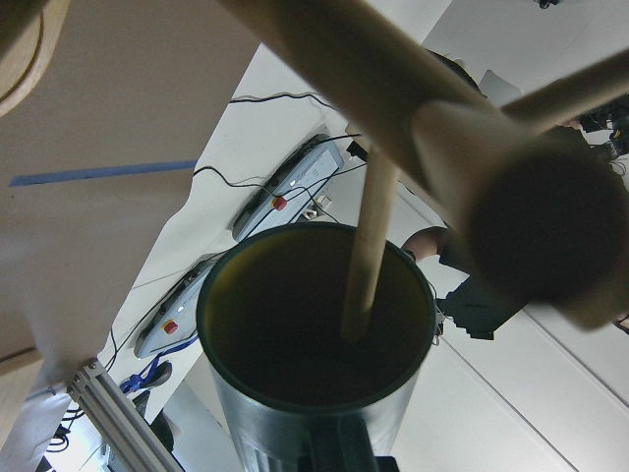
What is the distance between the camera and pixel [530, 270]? I'd estimate 0.075 metres.
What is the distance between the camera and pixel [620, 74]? I'd estimate 0.107 metres.
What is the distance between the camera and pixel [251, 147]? I'd estimate 0.790 metres.
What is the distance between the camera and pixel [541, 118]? I'd estimate 0.108 metres.
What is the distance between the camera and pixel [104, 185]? I'd estimate 0.415 metres.
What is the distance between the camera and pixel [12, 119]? I'd estimate 0.300 metres.
